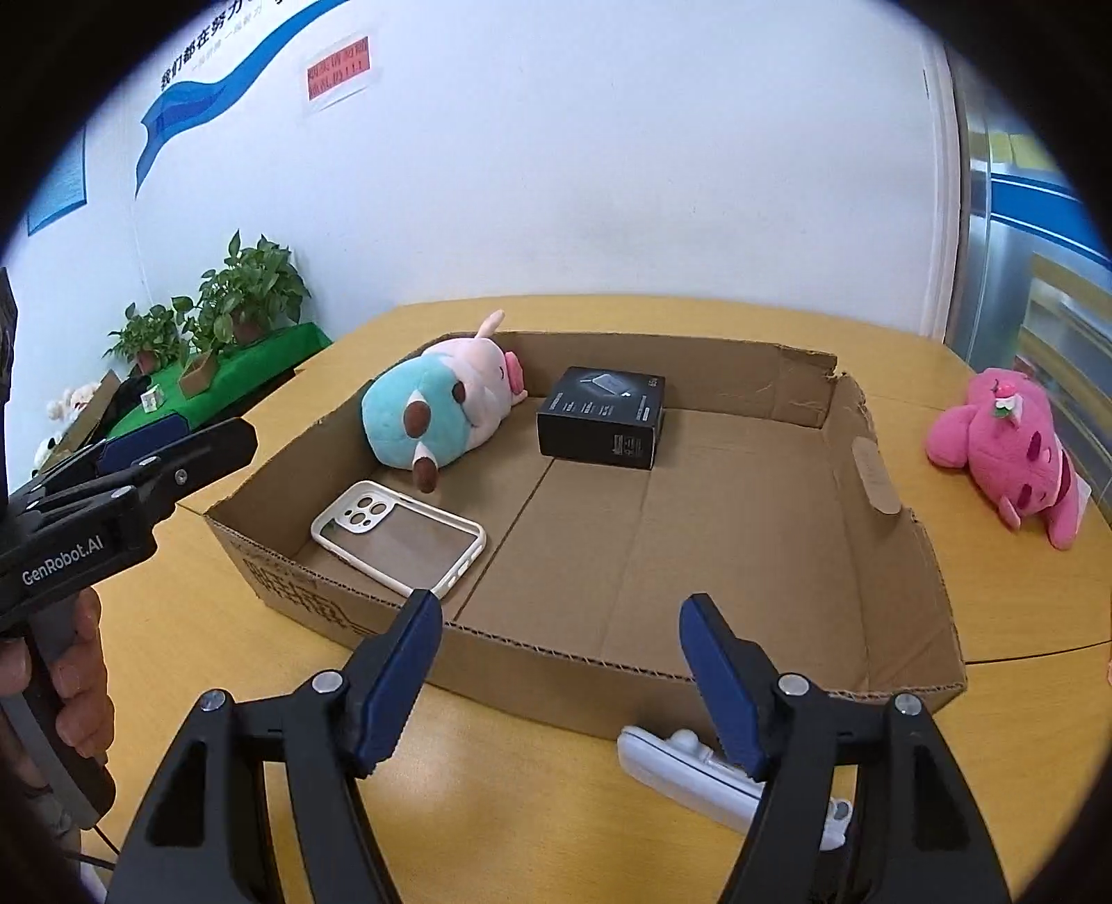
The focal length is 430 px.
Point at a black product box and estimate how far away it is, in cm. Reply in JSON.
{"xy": [596, 416], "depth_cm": 35.4}
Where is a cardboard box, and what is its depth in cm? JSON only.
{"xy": [770, 506], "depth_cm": 31.1}
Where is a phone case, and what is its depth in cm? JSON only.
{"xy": [407, 544], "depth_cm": 31.3}
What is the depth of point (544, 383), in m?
0.472
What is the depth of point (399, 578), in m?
0.288
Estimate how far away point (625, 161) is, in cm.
68.2
